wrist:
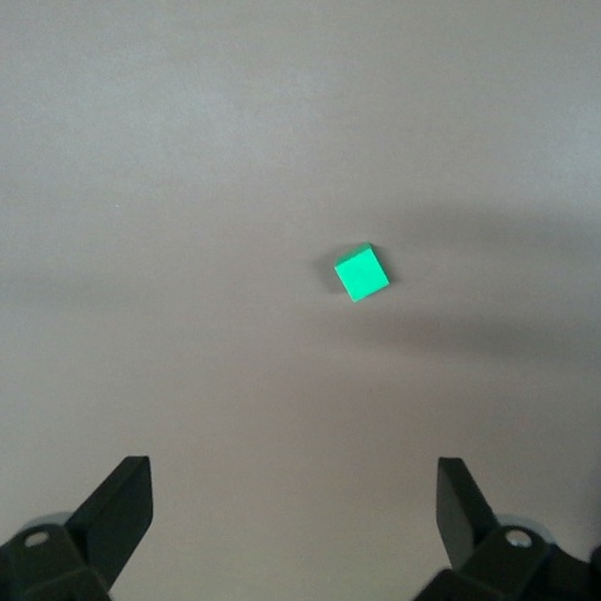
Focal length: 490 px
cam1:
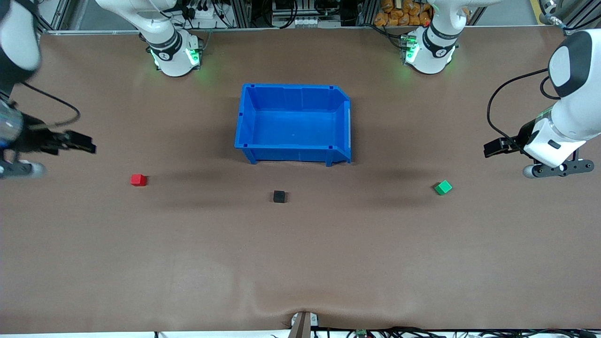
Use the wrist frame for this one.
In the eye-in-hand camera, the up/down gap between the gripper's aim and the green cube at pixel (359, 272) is 0.069 m up.
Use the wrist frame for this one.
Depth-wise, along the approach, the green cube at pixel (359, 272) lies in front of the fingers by 0.244 m.
